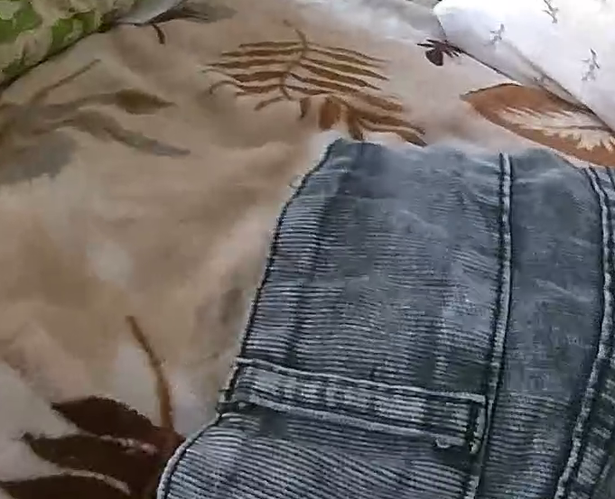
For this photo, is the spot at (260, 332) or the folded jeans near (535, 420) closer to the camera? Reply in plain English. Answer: Between the spot at (260, 332) and the folded jeans near (535, 420), the lens is nearest to the folded jeans near (535, 420).
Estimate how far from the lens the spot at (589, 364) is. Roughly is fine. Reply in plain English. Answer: The distance between the lens and the spot at (589, 364) is 116 millimeters.
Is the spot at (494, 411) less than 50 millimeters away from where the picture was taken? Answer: No.
